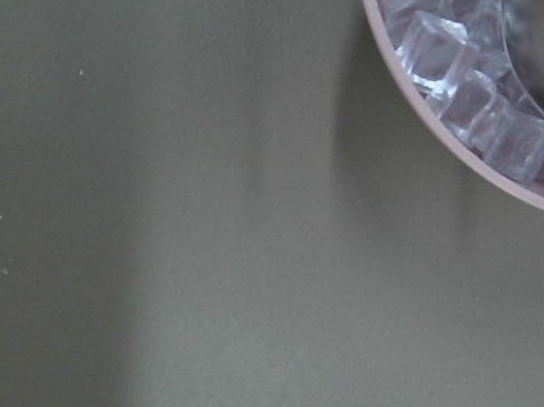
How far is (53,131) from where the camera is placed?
0.290 m

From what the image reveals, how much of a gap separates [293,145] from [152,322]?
107mm

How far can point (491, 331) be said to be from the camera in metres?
0.294

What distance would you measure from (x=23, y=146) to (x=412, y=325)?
0.654 feet

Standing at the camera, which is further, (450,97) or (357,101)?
(357,101)

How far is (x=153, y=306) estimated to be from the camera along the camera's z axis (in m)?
0.294

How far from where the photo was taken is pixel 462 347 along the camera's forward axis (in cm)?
29.5

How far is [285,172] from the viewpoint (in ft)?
0.953

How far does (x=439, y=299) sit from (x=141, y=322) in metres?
0.144

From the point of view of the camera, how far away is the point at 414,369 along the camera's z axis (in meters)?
0.295

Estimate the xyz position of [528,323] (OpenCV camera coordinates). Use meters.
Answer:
(0.128, 0.060, 0.294)

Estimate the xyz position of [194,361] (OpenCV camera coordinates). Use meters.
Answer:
(-0.037, 0.076, 0.296)

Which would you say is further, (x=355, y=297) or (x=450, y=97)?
(x=355, y=297)

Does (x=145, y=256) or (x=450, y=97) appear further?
(x=145, y=256)

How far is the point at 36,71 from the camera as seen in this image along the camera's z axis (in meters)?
0.289

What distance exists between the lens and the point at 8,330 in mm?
296

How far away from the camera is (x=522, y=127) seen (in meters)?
0.218

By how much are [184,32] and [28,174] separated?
0.313 ft

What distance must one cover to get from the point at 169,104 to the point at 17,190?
7.9 centimetres

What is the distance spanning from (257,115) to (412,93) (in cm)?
10.3

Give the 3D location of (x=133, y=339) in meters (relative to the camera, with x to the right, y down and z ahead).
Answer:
(-0.065, 0.065, 0.295)
